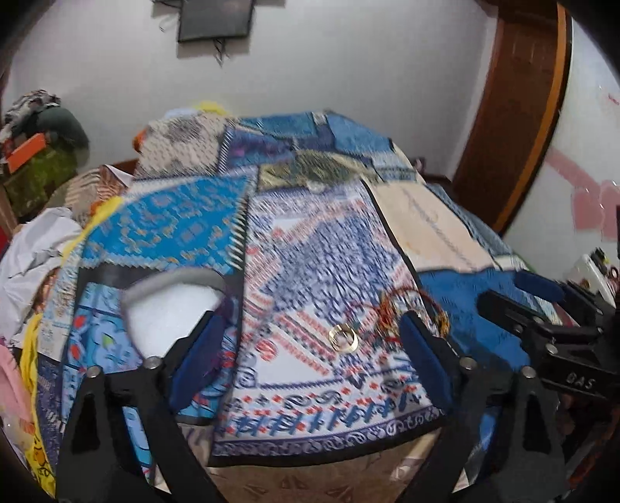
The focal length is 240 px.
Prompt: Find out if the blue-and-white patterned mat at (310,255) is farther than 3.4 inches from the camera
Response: yep

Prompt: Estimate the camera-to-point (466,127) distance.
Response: approximately 63.1 inches

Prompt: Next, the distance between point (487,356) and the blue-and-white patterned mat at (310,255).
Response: approximately 6.6 inches

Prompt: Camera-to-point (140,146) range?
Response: approximately 18.1 inches

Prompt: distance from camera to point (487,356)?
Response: approximately 4.6 inches

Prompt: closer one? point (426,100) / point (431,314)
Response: point (431,314)

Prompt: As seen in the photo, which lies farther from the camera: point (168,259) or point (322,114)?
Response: point (322,114)

